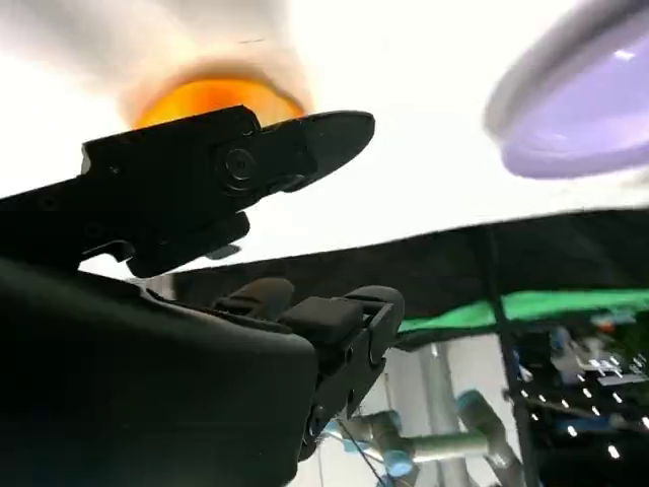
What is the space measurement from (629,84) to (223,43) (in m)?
0.235

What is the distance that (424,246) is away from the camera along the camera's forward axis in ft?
2.882

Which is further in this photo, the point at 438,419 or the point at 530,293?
the point at 438,419

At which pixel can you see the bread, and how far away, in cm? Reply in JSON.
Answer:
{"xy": [212, 96], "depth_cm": 20.6}

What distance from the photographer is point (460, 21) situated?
190 mm

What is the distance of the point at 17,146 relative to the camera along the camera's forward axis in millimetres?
246

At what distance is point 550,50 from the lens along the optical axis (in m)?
0.216

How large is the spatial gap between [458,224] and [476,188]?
13.5cm

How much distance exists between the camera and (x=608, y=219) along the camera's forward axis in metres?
0.794

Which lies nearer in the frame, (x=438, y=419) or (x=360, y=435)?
(x=360, y=435)

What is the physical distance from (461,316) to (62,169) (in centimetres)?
80.3

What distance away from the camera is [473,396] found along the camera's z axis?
4.450ft

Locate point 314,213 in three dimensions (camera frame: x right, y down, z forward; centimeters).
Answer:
(-1.1, -3.7, 44.3)

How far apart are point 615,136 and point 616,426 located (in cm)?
545.8

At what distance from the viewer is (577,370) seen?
455.3 centimetres

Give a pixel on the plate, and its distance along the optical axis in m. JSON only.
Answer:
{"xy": [579, 123], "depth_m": 0.271}

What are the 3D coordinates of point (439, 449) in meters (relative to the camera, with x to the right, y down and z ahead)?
(0.350, 0.620, 1.205)

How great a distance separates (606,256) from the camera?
784 mm

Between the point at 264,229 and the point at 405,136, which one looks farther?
the point at 264,229
